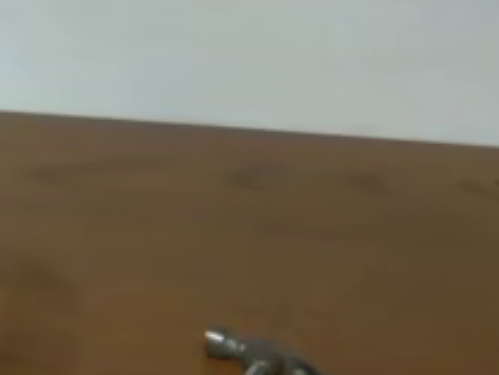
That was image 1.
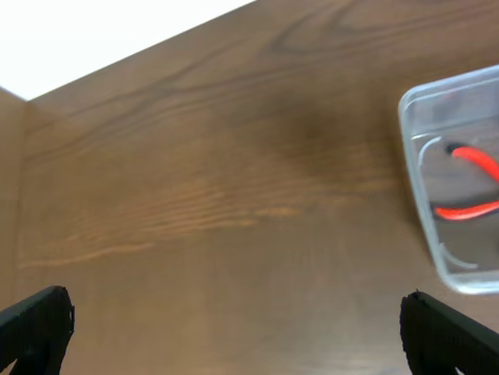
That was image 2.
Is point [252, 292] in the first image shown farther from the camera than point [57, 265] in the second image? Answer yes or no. no
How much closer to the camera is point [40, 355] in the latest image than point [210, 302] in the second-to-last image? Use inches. 13.2
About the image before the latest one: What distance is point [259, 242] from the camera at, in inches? 18.7
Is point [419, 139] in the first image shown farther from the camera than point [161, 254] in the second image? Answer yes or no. yes
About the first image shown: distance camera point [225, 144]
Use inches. 23.5
